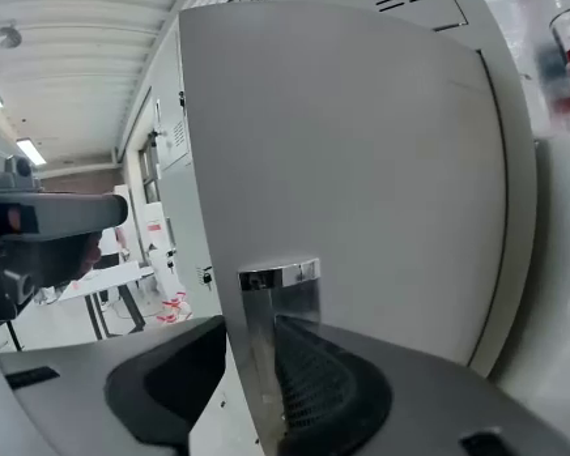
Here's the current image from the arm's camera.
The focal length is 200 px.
The point at x=117, y=102 or the point at x=148, y=354, farther from camera? The point at x=117, y=102
what depth is the point at x=166, y=239 at
(Unit: m) Approx. 1.76 m
Figure out whether the point at x=86, y=303 or the point at x=84, y=256 is nearer the camera. The point at x=84, y=256
dist the point at x=92, y=82 to the point at x=89, y=278? (Unit: m) Approx. 2.25 m
How far away from the viewer does the point at x=89, y=278 sit? (Unit: m) Approx. 1.24 m
